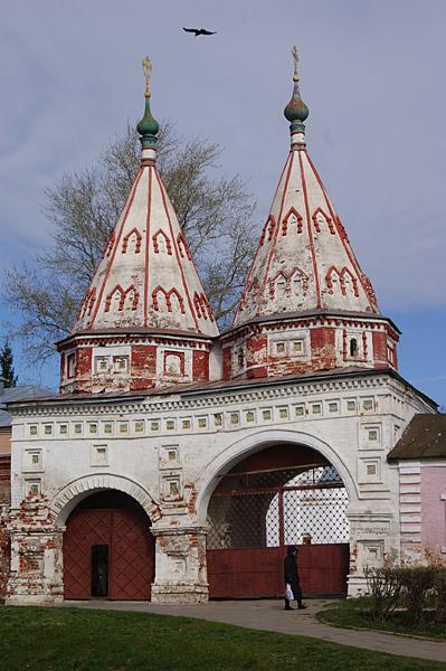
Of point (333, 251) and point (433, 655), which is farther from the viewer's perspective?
point (333, 251)

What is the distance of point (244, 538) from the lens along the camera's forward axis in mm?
20734

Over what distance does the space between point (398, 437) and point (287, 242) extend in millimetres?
5372

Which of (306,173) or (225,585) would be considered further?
(306,173)

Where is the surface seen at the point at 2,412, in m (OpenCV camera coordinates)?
(-5.69, 1.98, 26.30)

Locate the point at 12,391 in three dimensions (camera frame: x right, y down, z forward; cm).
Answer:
(-592, 159, 2862)

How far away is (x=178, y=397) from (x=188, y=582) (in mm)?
3420

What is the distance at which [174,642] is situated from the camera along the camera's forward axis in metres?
11.4

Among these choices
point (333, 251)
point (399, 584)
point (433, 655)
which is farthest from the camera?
point (333, 251)

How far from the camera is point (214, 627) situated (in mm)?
12375

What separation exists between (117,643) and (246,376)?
918cm

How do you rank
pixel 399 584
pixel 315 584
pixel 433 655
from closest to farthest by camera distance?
1. pixel 433 655
2. pixel 399 584
3. pixel 315 584

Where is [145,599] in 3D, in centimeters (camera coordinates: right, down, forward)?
(-146, 499, 1920)

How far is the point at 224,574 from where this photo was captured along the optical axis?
1866 cm

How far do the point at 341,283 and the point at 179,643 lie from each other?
10.7 m

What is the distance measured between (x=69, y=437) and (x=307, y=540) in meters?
6.28

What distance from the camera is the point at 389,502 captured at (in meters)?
17.1

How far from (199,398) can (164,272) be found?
3.94m

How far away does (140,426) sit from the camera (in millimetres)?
19656

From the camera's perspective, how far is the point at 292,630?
12.7 m

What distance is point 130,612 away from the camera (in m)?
14.4

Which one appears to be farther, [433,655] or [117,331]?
[117,331]

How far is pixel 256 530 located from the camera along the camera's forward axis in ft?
69.3
